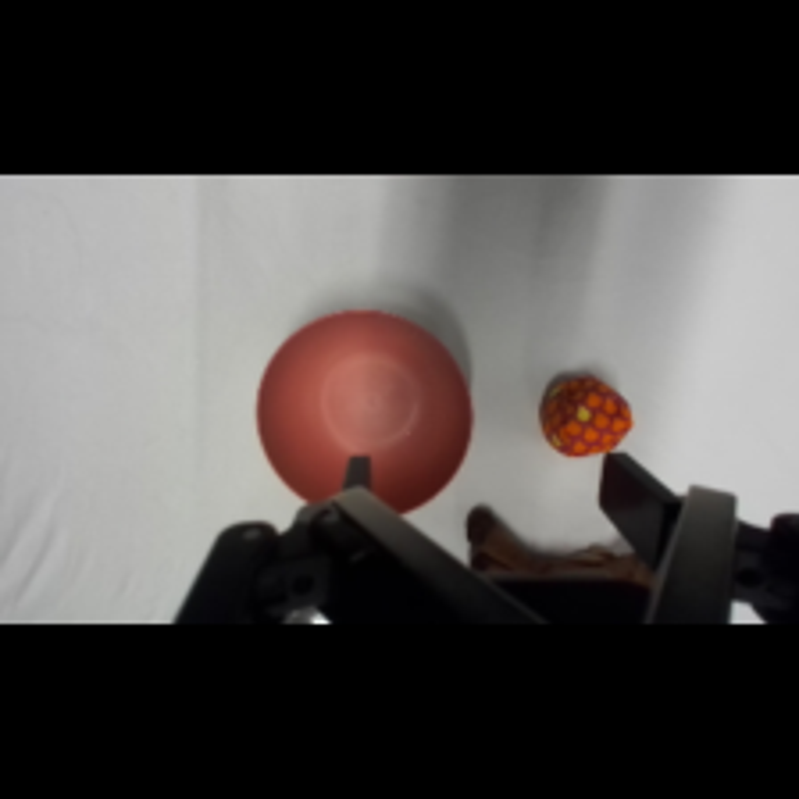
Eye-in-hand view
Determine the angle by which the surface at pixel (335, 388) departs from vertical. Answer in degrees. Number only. 85
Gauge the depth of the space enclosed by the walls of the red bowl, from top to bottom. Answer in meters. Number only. 0.054
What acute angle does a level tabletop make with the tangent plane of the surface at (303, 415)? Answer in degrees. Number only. 49
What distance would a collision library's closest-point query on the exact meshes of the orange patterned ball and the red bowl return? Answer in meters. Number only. 0.064
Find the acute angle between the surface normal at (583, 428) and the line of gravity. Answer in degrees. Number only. 11
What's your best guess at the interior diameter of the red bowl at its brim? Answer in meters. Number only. 0.164
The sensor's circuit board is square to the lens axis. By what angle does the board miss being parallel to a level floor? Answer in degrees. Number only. 13
